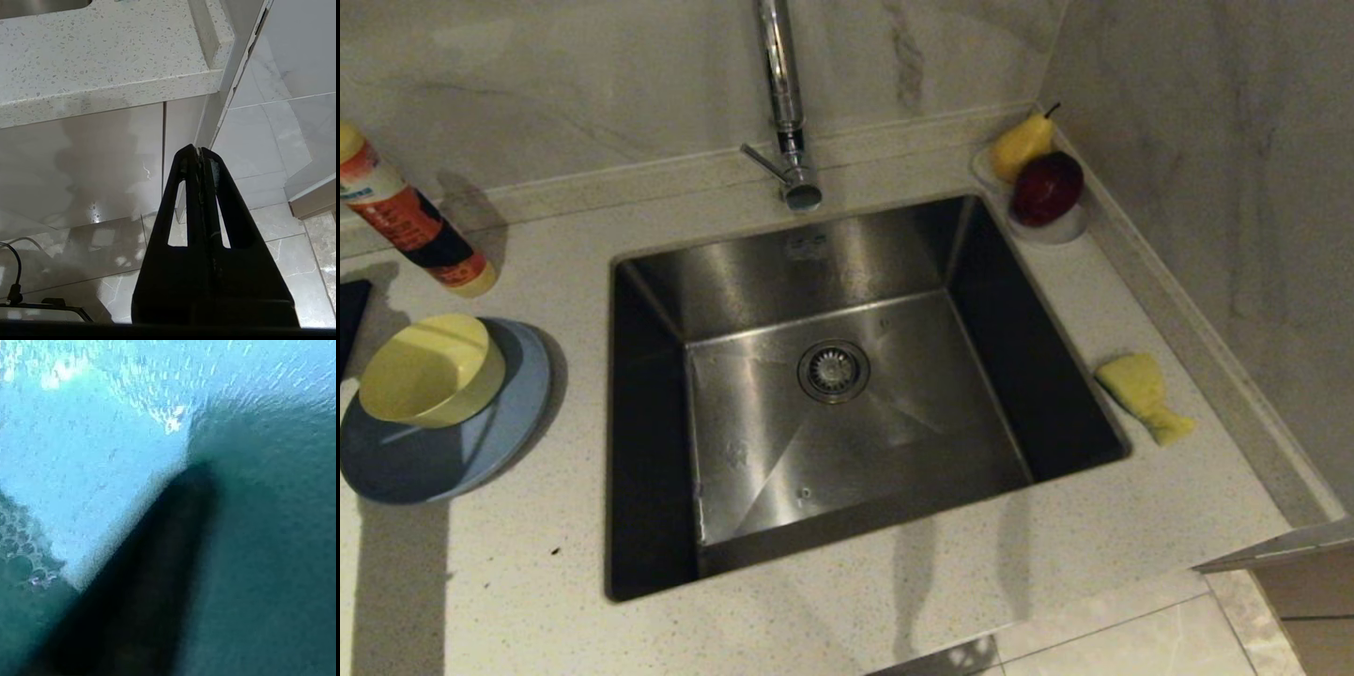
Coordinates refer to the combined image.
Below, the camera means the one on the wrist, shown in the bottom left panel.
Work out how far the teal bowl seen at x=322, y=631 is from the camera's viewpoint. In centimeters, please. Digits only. 13.8
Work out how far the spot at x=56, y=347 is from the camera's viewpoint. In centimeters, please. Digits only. 15.2
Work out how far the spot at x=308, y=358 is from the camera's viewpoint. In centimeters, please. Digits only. 13.6
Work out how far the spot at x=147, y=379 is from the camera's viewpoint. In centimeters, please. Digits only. 14.8
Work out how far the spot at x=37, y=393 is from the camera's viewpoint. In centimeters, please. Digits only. 15.5
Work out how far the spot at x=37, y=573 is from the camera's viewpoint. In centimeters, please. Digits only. 15.2
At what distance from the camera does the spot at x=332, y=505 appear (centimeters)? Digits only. 13.7
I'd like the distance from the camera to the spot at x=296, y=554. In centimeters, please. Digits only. 14.0
